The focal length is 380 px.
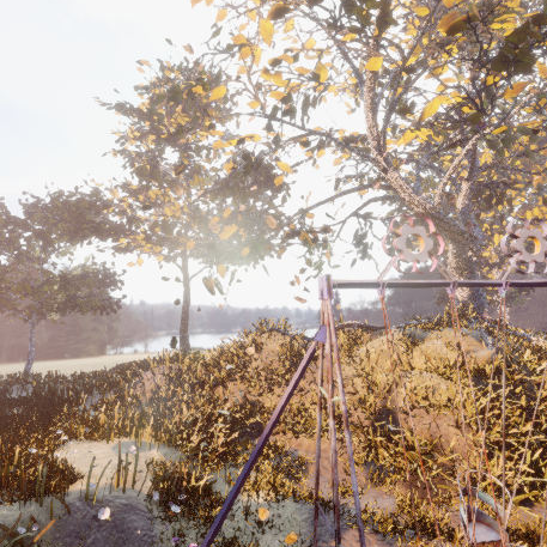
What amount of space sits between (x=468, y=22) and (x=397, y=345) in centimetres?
1366

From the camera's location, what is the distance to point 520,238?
7.81m

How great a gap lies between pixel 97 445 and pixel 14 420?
5989 mm

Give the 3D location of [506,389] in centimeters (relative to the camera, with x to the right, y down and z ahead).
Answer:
(830, 416, 1434)

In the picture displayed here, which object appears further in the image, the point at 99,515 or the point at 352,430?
the point at 352,430

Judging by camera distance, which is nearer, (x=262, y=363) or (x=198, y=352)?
(x=262, y=363)

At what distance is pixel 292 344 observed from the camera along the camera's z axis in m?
20.8

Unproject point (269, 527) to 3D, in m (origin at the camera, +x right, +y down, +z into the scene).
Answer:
(-0.12, 6.38, 9.67)

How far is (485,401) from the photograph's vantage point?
14369mm

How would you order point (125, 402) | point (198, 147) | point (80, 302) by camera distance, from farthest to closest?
point (198, 147) → point (80, 302) → point (125, 402)

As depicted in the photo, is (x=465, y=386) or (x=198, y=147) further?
(x=198, y=147)

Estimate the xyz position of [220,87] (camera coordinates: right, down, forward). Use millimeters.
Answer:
(-1942, -6695, 13689)

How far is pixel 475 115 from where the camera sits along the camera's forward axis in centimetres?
1736

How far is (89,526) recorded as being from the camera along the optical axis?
29.2 feet

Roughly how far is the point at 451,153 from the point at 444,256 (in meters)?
28.4

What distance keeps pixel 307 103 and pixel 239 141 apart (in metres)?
3.11

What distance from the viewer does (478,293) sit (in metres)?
25.1

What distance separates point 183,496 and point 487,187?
33655 mm

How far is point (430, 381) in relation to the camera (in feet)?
51.3

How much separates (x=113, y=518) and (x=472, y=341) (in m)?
17.0

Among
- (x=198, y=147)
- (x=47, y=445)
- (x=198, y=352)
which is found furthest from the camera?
(x=198, y=147)

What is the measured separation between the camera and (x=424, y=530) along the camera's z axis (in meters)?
10.5

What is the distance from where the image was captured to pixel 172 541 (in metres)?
8.87
